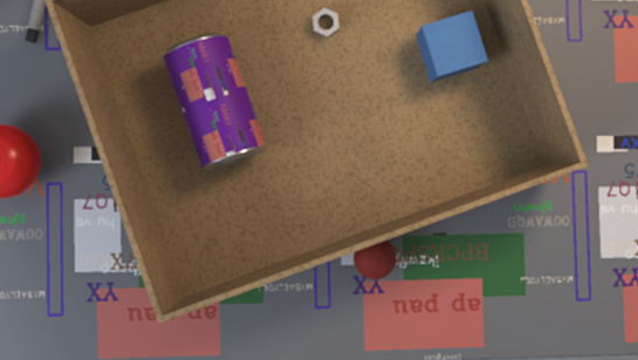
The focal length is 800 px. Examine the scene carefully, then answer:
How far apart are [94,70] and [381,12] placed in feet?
0.953

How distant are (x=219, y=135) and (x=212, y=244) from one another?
0.414 ft

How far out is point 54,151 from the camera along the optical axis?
81.9 cm

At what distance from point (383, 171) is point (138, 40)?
0.929 feet

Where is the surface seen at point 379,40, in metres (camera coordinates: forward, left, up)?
(0.815, -0.063, 0.144)

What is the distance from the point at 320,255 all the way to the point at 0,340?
34.5 centimetres

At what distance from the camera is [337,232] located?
0.814 metres

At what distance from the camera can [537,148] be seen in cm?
81.3

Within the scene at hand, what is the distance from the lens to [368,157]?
81.4 cm

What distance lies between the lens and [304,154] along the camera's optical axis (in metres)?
0.815

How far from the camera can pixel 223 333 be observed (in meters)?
0.818

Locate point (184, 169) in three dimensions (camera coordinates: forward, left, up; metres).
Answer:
(0.815, 0.136, 0.011)

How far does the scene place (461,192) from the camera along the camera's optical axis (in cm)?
81.3

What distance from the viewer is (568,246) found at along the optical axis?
2.675 ft

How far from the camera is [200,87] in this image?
0.750 meters

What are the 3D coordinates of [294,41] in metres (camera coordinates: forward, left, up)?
(0.815, 0.025, 0.142)
